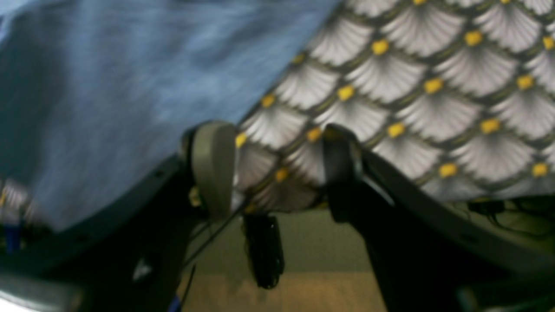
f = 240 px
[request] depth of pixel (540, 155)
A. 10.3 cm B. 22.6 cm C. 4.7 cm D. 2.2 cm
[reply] A
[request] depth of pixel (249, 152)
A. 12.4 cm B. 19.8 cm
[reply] A
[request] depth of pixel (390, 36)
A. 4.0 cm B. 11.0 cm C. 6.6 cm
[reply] B
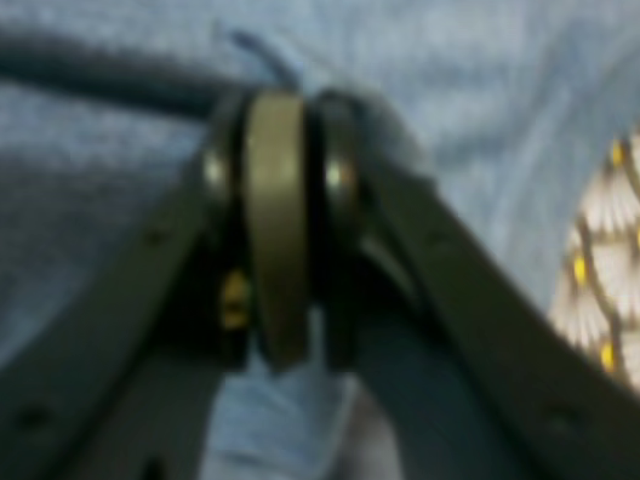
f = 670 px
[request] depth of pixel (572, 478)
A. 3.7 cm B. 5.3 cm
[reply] B
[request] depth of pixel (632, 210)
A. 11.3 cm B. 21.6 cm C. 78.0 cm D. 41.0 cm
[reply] B
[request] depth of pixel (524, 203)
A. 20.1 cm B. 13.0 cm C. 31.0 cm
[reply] A
